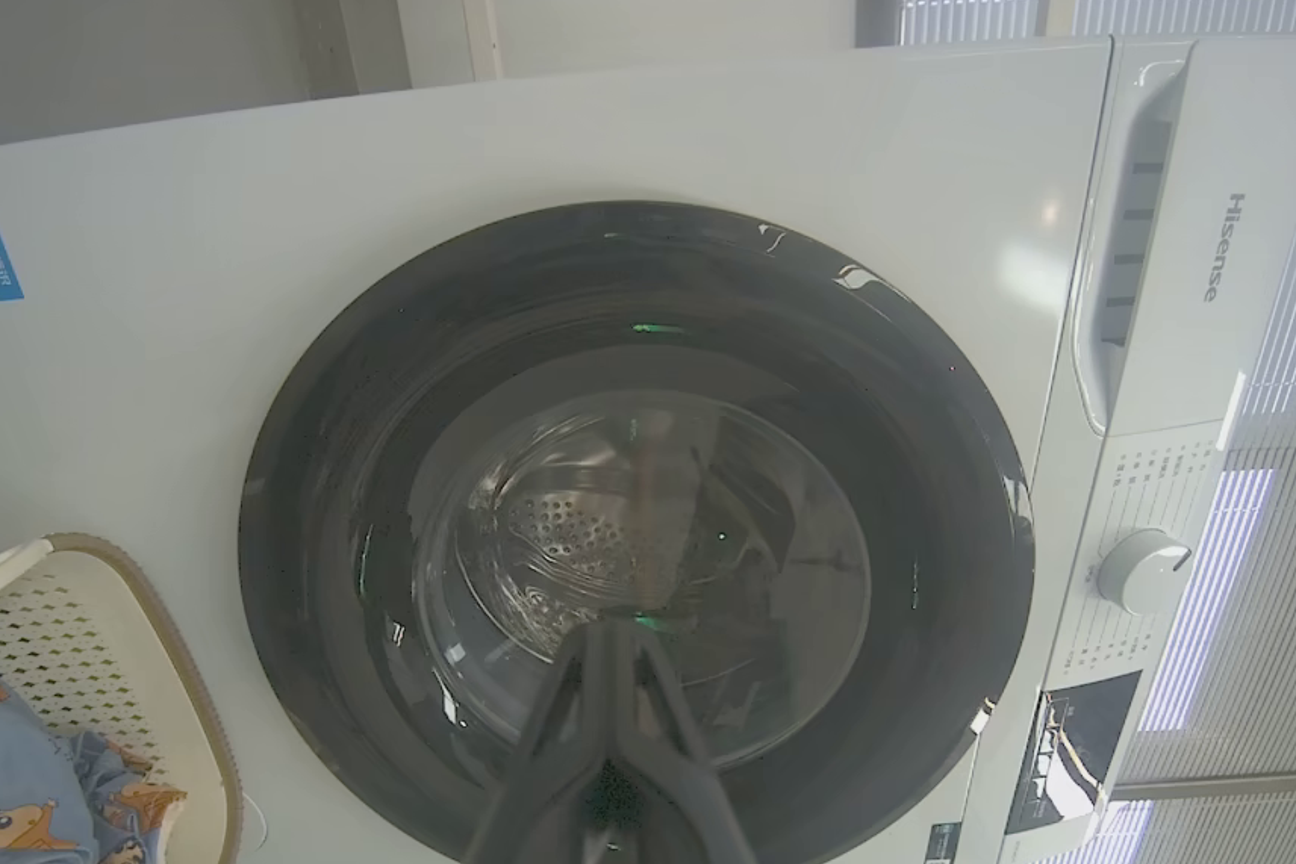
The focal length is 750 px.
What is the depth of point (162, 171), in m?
0.366
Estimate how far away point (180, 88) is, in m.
0.710
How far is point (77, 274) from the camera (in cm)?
39.1
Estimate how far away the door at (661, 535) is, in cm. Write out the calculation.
Actual size ≈ 44.4 cm
Endpoints: (241, 510), (1034, 558)
Apparent size = √((1034 - 241)² + (558 - 510)²) = 794 px
Distance = focal length × actual size / apparent size = 750 × 44.4 / 794 = 41.9 cm
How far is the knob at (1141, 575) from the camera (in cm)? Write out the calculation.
Actual size ≈ 5.2 cm
Endpoints: (1125, 610), (1163, 533)
Apparent size = √((1163 - 1125)² + (610 - 533)²) = 86 px
Distance = focal length × actual size / apparent size = 750 × 5.2 / 86 = 45.3 cm
